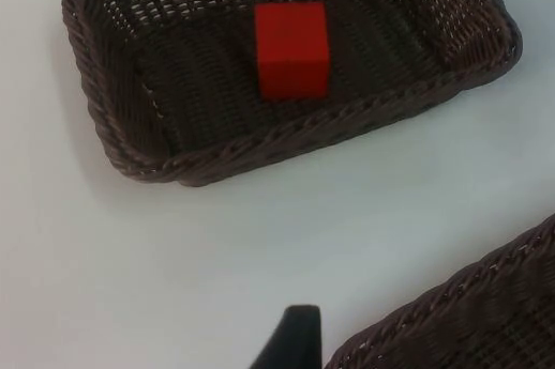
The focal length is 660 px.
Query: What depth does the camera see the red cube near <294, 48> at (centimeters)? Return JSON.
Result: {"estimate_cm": 44.8}
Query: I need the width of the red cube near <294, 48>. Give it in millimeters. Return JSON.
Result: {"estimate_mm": 50}
